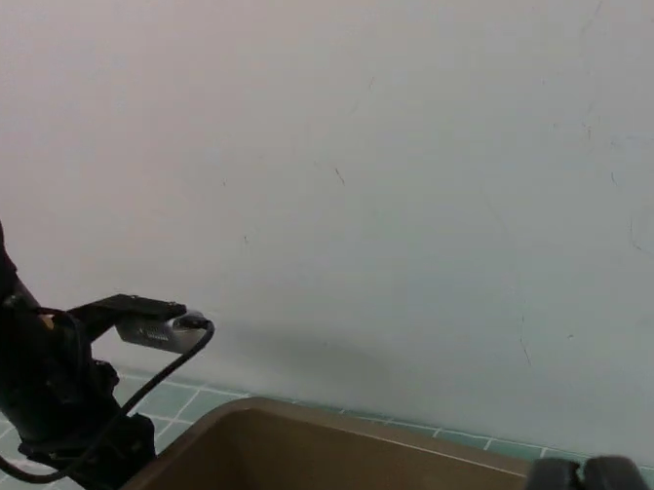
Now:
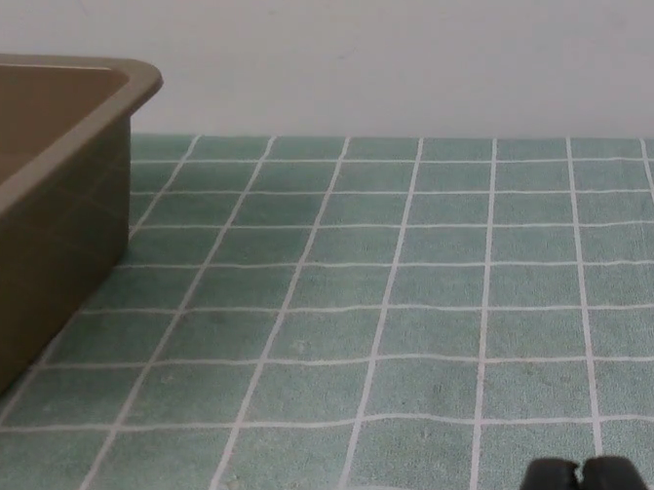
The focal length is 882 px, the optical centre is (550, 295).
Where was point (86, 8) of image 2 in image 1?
[531, 367]
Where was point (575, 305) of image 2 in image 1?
out of view
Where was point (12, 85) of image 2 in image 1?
[489, 487]
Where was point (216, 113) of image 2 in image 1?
[616, 447]
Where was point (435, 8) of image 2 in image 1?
out of view
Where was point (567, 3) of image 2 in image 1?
out of view
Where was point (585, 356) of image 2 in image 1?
out of view
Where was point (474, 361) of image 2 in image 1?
out of view
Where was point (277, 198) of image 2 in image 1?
out of view
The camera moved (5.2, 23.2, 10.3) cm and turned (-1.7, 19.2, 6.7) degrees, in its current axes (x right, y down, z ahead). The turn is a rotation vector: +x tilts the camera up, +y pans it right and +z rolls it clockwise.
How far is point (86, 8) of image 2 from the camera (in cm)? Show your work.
Match in image 1: (531, 367)
Lens distortion: small
Corrected for the turn = (531, 367) rotated by (1.7, -19.2, -6.7) degrees = (230, 364)
Disparity in y = 364 - 8 = 356 px
Pixels from centre = 364 - 295 = 69 px
Depth = (focal length · move down - pixels from centre · move ahead) / disparity = (882 · 23.2 - 69 · 10.3) / 356 = (20462.4 - 710.7) / 356 = 19751.7 / 356 = 55.5 cm
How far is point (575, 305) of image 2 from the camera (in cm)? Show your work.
Match in image 1: out of view, so can't triangulate
Depth by eye ≈ 43.5 cm
